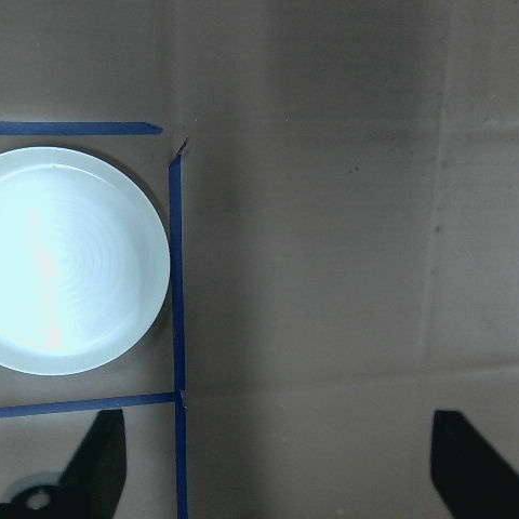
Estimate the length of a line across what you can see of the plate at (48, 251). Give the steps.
Actual span ≈ 18.6 cm
Opposite edges: (47, 147), (47, 374)
Span in the image = 374 - 147 = 227 px
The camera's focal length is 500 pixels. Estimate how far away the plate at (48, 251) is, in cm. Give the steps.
Depth = focal length * actual span / span in the image = 500 * 18.6 / 227 = 41.0 cm
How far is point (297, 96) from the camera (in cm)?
41.3
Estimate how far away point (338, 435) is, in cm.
49.1
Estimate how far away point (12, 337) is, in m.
0.41
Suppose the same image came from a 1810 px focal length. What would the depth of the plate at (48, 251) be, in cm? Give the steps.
Depth = focal length * actual span / span in the image = 1810 * 18.6 / 227 = 148.3 cm
